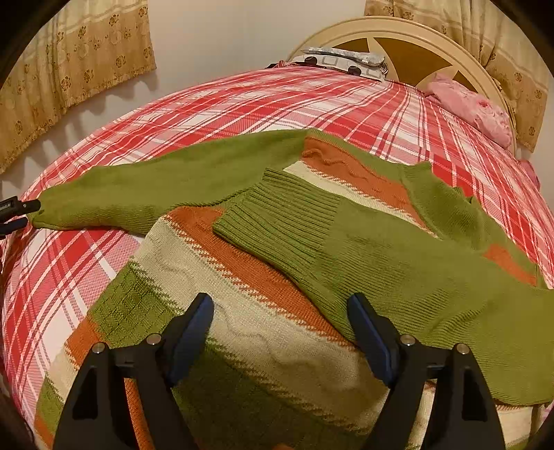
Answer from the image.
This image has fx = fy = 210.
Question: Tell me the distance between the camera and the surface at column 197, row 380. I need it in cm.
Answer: 8.2

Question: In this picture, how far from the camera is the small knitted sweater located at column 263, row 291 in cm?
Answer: 11.4

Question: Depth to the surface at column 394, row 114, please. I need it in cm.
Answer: 37.9

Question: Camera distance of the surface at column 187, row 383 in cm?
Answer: 8.1

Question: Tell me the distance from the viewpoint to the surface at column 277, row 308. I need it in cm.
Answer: 10.8

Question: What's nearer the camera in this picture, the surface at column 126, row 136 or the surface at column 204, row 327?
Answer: surface at column 204, row 327

